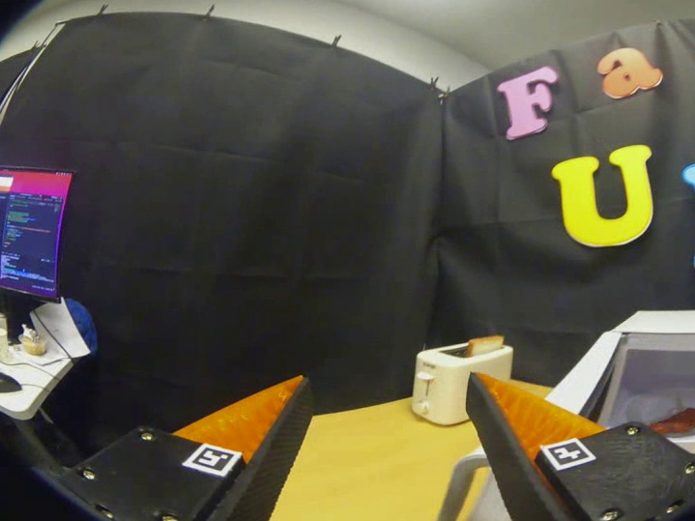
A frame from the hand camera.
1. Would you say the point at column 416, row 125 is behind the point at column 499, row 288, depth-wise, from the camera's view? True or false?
True.
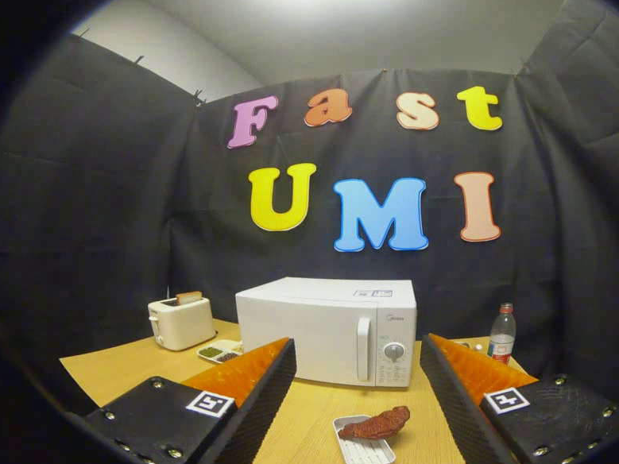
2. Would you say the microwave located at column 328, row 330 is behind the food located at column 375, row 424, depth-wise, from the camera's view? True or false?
True.
